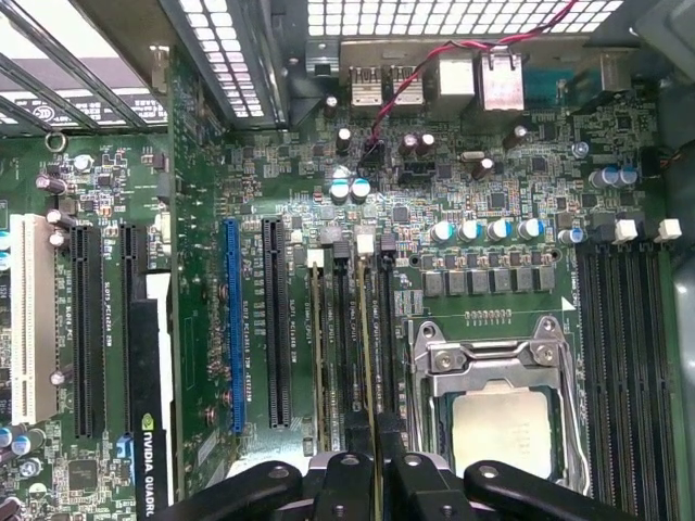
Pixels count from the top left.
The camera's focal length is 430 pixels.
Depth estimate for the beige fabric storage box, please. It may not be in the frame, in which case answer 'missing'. missing
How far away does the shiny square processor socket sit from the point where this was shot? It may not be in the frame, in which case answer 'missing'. The shiny square processor socket sits about 0.188 m away.
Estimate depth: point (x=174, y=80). The camera is 0.127 m from point (x=174, y=80).
